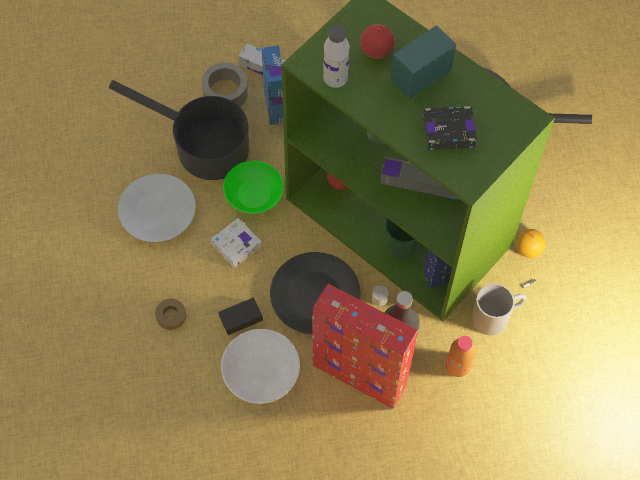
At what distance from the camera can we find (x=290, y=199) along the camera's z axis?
276.4 cm

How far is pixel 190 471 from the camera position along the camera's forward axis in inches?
97.99

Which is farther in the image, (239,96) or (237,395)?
(239,96)

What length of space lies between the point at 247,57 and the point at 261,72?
0.049 m

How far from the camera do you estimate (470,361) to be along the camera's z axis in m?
2.517

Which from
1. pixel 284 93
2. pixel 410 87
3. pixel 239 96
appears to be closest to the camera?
pixel 410 87

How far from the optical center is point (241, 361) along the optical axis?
2.588 meters

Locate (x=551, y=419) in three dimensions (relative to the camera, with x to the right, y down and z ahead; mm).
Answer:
(482, 374, 2545)

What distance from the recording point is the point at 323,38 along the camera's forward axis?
2.330 meters

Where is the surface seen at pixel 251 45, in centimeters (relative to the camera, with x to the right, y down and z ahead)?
(-16.4, -46.4, 291.8)

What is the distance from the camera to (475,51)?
2962 mm

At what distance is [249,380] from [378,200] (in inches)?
18.60

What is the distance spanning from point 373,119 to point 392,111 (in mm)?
40

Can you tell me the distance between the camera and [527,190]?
2476 mm

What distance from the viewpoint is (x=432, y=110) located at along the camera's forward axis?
87.65 inches

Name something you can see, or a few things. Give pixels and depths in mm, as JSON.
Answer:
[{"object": "bottle", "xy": [460, 356], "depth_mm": 2499}]

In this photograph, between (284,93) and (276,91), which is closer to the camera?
(284,93)

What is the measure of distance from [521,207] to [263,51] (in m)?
0.682
